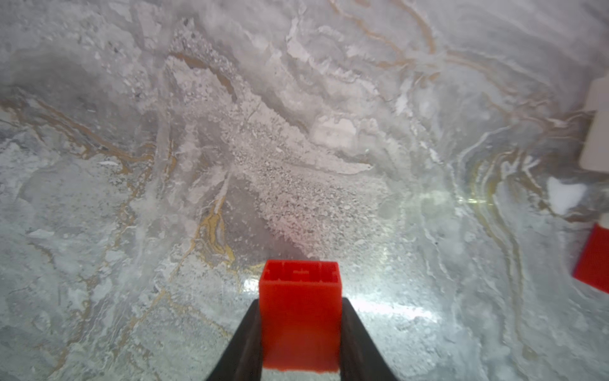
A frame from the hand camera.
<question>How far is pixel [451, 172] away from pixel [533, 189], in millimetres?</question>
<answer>46 mm</answer>
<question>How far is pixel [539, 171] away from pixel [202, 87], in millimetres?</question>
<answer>184 mm</answer>
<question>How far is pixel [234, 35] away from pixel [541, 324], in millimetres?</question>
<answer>231 mm</answer>
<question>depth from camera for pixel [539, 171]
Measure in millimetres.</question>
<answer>115 mm</answer>
